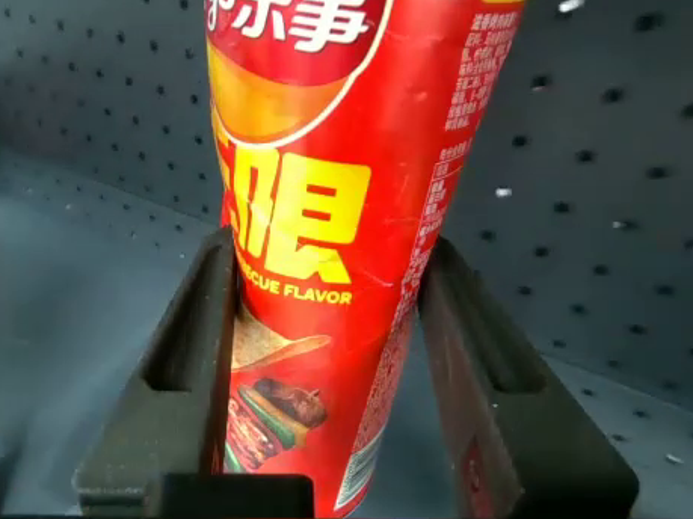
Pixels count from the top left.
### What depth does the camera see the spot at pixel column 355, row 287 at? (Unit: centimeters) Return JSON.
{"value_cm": 10.3}

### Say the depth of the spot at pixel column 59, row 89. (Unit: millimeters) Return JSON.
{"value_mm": 302}

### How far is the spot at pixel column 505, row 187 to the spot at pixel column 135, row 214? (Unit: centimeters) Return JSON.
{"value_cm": 24.9}

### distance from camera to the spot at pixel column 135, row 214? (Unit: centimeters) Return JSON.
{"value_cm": 33.7}

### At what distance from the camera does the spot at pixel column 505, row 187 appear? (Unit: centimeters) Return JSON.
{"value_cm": 21.6}

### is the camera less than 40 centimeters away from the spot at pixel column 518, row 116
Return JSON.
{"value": true}

